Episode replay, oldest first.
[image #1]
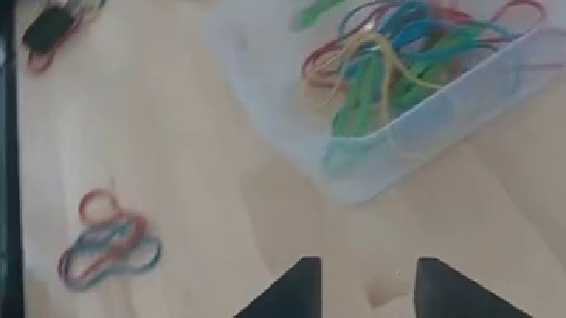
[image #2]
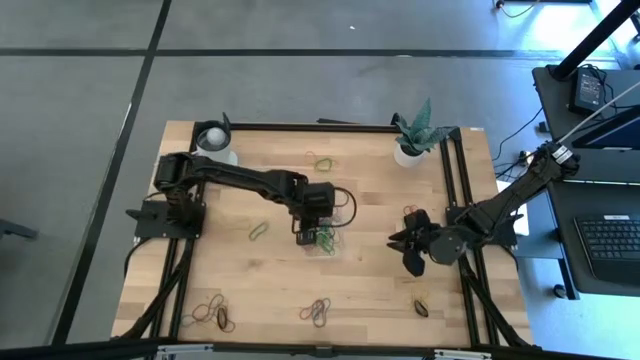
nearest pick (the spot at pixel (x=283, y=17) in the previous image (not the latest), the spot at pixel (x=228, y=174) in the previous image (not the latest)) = spot at pixel (x=228, y=174) in the previous image (not the latest)
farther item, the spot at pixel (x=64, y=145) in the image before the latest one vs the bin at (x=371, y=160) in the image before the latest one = spot at pixel (x=64, y=145) in the image before the latest one
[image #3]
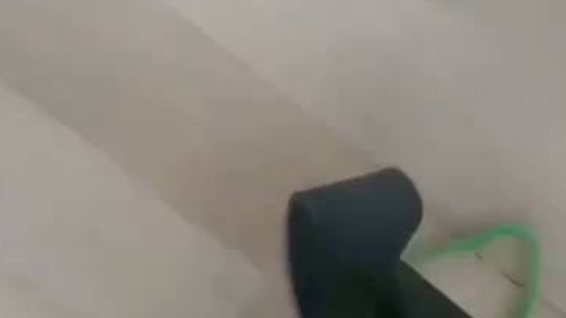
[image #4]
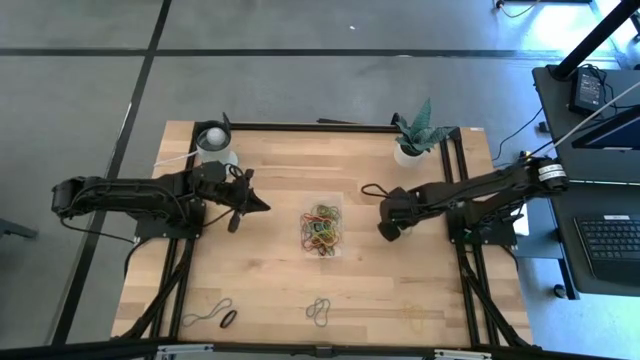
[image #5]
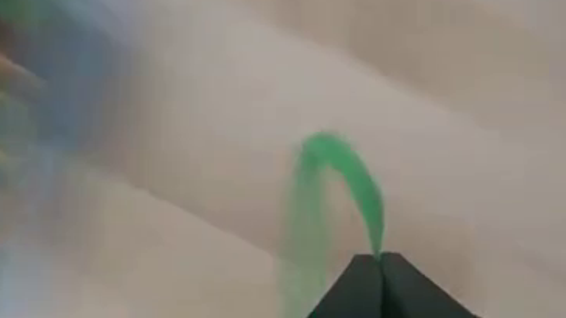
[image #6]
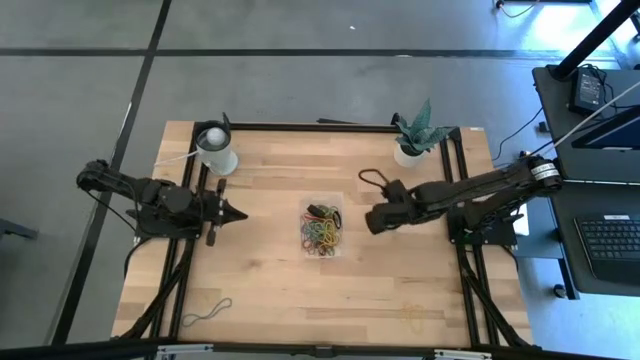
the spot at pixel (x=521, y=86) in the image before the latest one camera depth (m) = 0.208
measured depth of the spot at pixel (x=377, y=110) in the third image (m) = 0.143
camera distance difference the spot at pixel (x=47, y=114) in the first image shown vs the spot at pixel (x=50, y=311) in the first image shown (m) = 0.136
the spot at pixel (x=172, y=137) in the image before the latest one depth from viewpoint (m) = 0.230
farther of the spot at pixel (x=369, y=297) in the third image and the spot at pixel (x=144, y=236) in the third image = spot at pixel (x=144, y=236) in the third image
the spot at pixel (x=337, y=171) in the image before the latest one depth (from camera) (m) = 0.217
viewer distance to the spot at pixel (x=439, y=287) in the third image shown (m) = 0.146
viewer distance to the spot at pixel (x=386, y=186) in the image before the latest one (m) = 0.213
